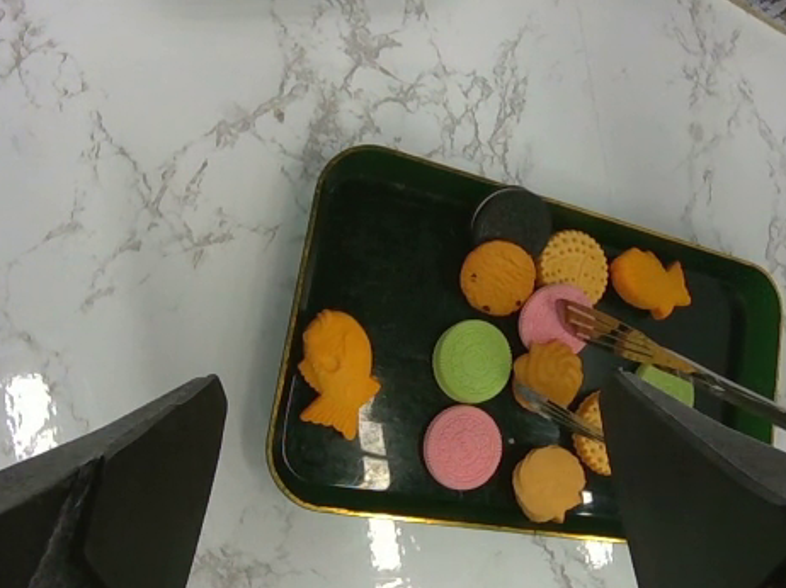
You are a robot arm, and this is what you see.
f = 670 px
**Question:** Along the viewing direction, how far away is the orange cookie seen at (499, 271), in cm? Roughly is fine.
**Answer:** roughly 36cm

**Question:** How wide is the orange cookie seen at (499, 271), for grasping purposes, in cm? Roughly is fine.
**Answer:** roughly 4cm

